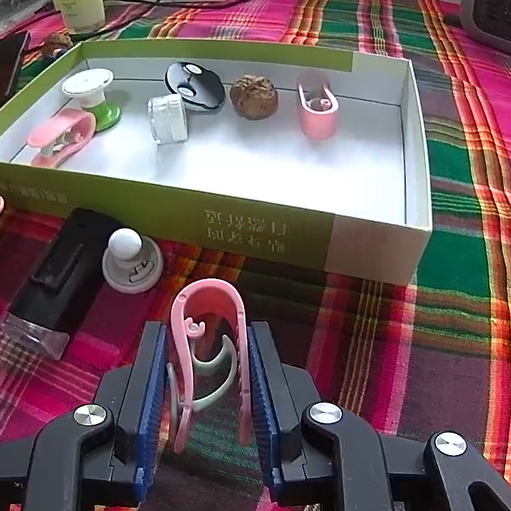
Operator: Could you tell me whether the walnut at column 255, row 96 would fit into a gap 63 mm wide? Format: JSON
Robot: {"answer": true}
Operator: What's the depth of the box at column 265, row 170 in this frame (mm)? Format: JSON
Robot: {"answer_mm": 216}
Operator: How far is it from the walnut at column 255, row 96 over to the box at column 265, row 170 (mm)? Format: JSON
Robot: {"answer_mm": 48}
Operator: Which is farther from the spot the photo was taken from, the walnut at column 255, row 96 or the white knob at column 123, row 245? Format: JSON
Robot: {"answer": "walnut"}
